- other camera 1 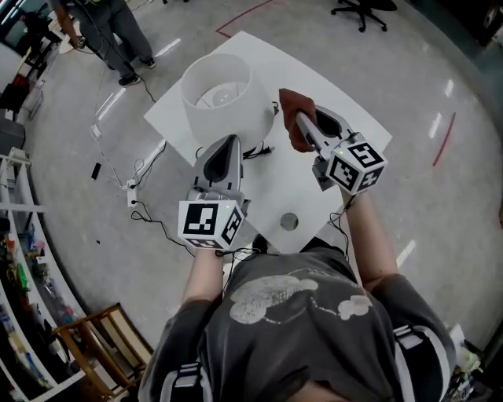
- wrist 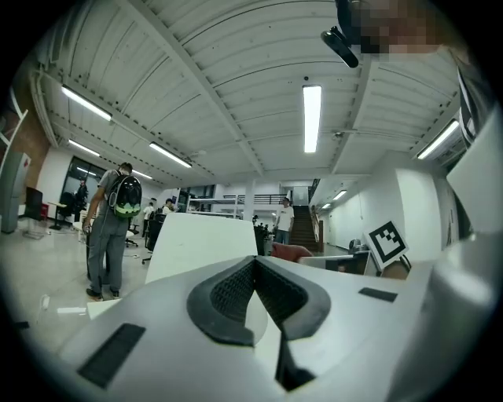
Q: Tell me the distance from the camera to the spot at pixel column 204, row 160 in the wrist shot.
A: 3.27 m.
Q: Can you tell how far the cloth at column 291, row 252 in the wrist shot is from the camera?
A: 0.21 m.
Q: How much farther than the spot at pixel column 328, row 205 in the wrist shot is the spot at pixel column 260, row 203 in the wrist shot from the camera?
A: 1.69 m.
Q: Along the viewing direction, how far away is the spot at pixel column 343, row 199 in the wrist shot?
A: 4.09 m.
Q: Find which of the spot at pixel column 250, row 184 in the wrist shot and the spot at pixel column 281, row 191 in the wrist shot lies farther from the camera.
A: The spot at pixel column 281, row 191 in the wrist shot.
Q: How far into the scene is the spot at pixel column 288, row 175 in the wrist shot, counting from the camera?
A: 3.26 m.
